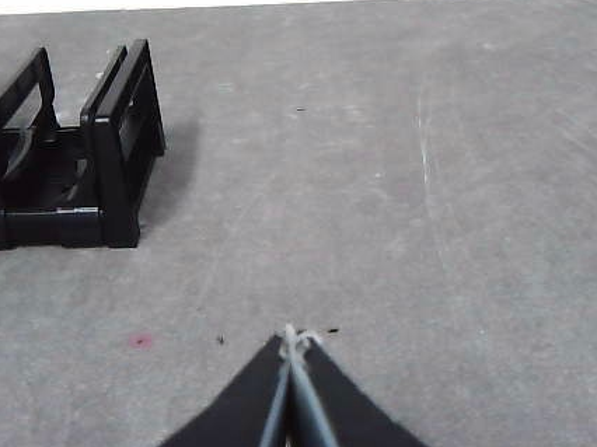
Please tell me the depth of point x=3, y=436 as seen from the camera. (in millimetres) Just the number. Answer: 248
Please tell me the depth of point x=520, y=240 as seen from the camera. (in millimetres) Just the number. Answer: 347
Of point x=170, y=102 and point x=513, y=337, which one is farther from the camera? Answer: point x=170, y=102
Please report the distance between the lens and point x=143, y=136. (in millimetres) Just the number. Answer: 398
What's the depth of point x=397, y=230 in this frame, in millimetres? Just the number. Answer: 357
